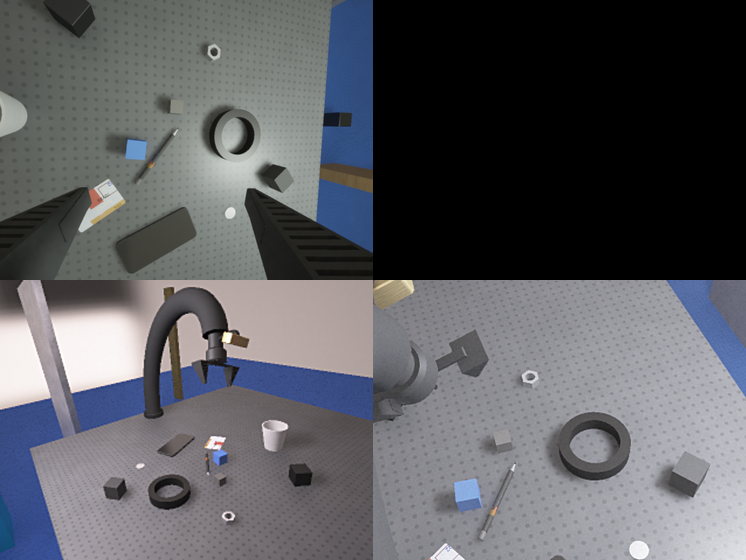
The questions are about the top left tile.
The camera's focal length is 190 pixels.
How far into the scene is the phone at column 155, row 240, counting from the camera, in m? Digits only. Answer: 0.351
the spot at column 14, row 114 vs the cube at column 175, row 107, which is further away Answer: cube at column 175, row 107
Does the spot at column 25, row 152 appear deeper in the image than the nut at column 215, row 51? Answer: no
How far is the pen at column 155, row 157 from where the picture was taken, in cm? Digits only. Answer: 33.9
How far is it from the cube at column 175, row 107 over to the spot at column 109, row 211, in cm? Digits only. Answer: 21.9
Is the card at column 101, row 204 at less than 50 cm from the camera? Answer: yes
